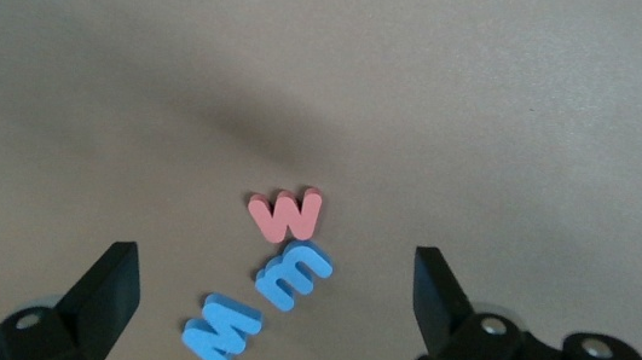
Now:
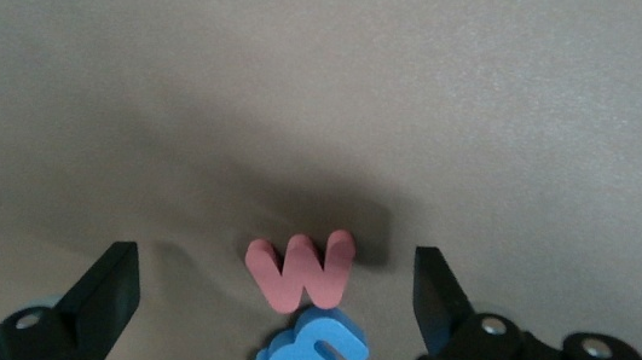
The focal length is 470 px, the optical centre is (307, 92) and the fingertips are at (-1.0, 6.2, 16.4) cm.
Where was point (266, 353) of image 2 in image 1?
[263, 271]
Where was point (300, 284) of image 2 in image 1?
[285, 224]
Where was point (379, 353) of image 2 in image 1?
[339, 270]
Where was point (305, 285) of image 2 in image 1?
[288, 225]
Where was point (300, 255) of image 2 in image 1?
[285, 205]
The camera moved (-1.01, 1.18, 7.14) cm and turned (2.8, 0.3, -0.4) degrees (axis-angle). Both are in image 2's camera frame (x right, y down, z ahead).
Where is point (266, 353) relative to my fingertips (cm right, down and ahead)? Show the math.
Same point in image 1: (263, 271)
Lens distortion: small
Corrected for the turn = (263, 271) rotated by (-2.8, -0.3, 0.4) degrees = (258, 298)
Parallax in y = 298 - 353 = -55 px
Pixels from centre = 298 - 92 = 206 px
Depth = (focal length * move down - pixels from centre * move ahead) / parallax = (470 * 1.18 - 206 * 7.14) / (-55) = (554.6 - 1470.84) / (-55) = -916.24 / (-55) = 16.7 cm
Right of the camera = (x - centre x) * depth / focal length = (266 - 307) * 16.7 / 470 = -1.5 cm
Down from the camera = (y - centre y) * depth / focal length = (353 - 92) * 16.7 / 470 = 9.3 cm
From the fingertips = (right, down, depth) - fingertips = (-1.5, 9.3, 16.7) - (-1.0, 6.2, 16.4) = (-0.5, 3.1, 0.3) cm
Would closing now pinch that exact spot? no
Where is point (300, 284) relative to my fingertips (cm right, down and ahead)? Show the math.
Same point in image 1: (285, 224)
Lens distortion: small
Corrected for the turn = (285, 224) rotated by (-2.8, -0.3, 0.4) degrees = (281, 249)
Parallax in y = 249 - 284 = -35 px
Pixels from centre = 249 - 92 = 157 px
Depth = (focal length * move down - pixels from centre * move ahead) / parallax = (470 * 1.18 - 157 * 7.14) / (-35) = (554.6 - 1120.98) / (-35) = -566.38 / (-35) = 16.2 cm
Right of the camera = (x - centre x) * depth / focal length = (300 - 307) * 16.2 / 470 = -0.2 cm
Down from the camera = (y - centre y) * depth / focal length = (284 - 92) * 16.2 / 470 = 6.6 cm
From the fingertips = (right, down, depth) - fingertips = (-0.2, 6.6, 16.2) - (-1.0, 6.2, 16.4) = (0.8, 0.4, -0.2) cm
Would closing now pinch that exact spot? yes
